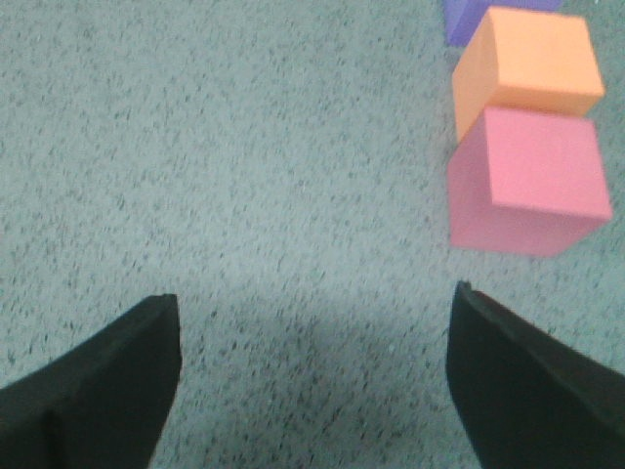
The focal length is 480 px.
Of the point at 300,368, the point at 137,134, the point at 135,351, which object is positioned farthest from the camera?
the point at 137,134

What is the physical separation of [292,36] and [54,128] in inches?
6.59

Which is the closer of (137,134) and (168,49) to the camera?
(137,134)

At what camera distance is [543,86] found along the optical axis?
25.9 cm

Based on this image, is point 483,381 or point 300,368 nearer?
point 483,381

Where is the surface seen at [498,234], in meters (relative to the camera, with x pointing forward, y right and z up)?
(0.258, 0.099, -0.011)

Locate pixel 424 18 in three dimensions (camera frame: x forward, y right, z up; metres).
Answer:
(0.360, 0.083, 0.145)

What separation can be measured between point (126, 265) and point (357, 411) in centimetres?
14.3

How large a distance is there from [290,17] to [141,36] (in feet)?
0.345

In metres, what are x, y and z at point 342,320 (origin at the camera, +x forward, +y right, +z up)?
(0.256, 0.015, -0.058)

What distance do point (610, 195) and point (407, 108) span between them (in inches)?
5.47

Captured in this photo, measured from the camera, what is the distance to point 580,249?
28.6 cm

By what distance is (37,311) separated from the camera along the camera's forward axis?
245 millimetres

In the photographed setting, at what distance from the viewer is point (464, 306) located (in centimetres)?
10.8

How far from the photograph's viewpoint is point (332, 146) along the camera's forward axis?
0.997 ft

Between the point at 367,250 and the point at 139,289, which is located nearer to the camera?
the point at 139,289

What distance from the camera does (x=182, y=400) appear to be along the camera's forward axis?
0.232 metres

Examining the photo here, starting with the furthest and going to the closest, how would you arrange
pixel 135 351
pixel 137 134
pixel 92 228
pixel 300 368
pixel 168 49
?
pixel 168 49 → pixel 137 134 → pixel 92 228 → pixel 300 368 → pixel 135 351

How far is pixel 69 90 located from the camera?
12.00 inches

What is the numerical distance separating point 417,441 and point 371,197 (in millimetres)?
133

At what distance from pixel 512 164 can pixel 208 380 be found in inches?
7.27

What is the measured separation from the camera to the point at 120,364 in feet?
0.278

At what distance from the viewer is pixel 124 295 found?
0.252 metres
